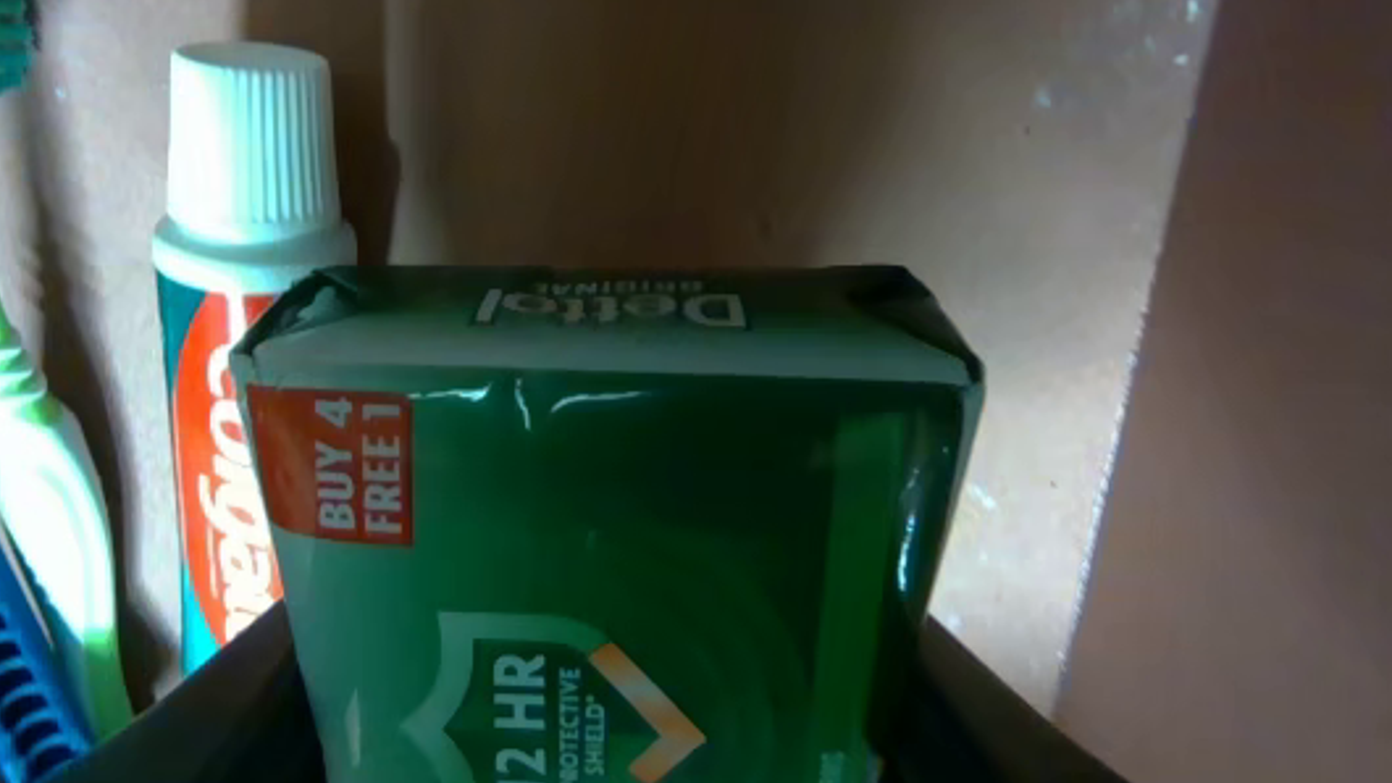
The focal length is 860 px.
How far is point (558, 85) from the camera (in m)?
0.10
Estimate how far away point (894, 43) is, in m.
0.10
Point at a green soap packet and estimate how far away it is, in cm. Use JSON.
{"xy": [613, 471], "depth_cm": 5.8}
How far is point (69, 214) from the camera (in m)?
0.11
